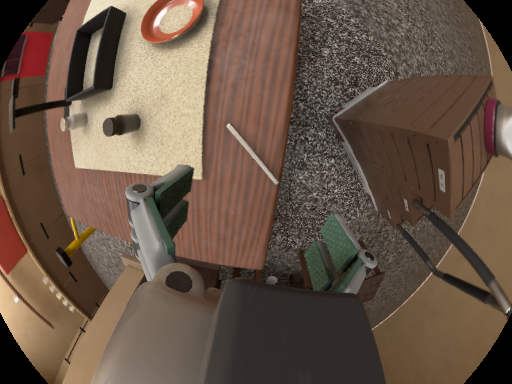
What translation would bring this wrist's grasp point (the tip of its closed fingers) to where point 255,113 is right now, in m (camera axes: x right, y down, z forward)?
(-0.001, -0.161, 0.149)

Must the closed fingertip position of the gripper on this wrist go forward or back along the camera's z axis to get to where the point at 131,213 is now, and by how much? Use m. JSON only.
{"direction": "back", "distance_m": 0.066}

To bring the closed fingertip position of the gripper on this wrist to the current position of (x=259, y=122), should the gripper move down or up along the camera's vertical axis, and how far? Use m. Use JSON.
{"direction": "up", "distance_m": 0.146}

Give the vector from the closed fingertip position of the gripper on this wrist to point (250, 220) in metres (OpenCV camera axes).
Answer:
(-0.013, 0.044, 0.246)

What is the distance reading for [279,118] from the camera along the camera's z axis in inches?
11.23

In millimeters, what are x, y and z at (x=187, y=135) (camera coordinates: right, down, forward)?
(-131, -108, 295)

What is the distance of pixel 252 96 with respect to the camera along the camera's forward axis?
27.0cm

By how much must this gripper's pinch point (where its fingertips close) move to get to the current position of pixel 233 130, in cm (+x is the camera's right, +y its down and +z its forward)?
(-4.1, -13.1, 15.7)

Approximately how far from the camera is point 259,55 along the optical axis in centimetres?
23.6

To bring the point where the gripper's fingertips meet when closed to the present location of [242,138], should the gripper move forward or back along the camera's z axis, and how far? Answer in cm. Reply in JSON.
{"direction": "forward", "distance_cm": 16.3}

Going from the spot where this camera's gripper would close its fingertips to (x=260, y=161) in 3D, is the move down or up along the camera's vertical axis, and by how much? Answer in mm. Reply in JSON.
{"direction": "up", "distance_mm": 77}

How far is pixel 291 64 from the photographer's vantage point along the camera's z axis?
240mm

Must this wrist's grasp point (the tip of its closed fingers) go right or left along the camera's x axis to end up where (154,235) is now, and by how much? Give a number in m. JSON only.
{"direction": "left", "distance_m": 0.039}

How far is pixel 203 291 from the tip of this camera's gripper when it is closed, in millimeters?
94

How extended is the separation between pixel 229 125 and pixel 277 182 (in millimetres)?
141

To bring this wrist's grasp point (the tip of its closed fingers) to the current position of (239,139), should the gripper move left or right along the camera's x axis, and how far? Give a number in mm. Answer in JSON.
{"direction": "left", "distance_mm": 30}

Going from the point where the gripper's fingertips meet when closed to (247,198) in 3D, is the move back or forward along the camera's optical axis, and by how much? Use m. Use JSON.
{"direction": "forward", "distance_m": 0.222}

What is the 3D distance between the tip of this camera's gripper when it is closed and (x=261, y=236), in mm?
278
